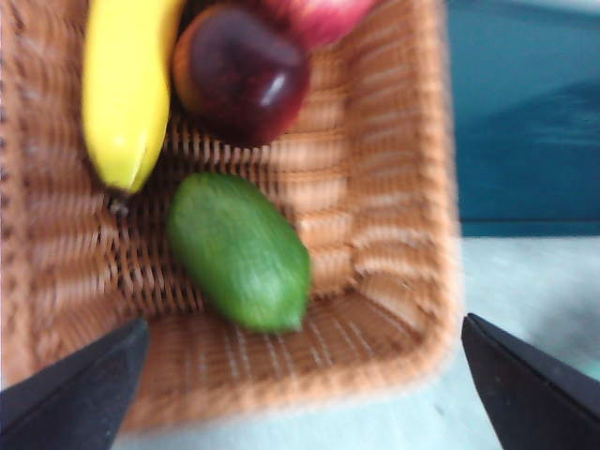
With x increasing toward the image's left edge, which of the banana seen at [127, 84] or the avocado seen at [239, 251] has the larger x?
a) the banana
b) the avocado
a)
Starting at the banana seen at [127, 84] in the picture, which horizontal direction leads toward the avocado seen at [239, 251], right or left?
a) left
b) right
b)
